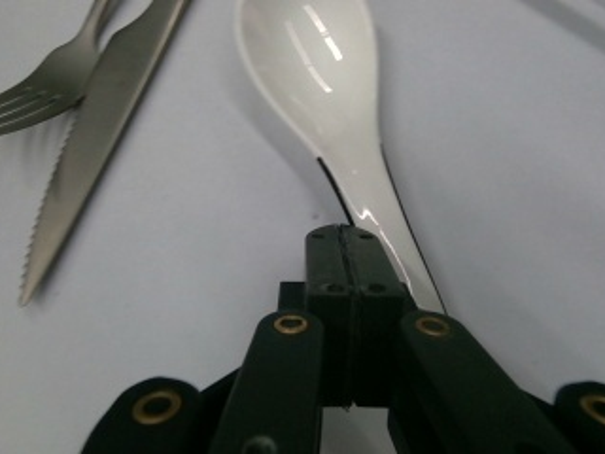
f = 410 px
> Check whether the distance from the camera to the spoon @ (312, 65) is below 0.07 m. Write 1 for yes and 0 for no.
0
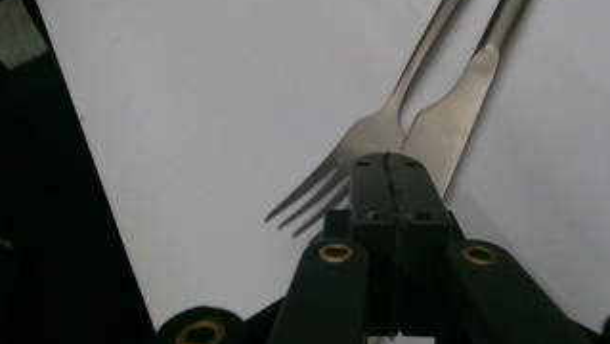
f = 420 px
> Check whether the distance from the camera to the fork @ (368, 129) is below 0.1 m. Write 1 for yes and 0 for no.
0
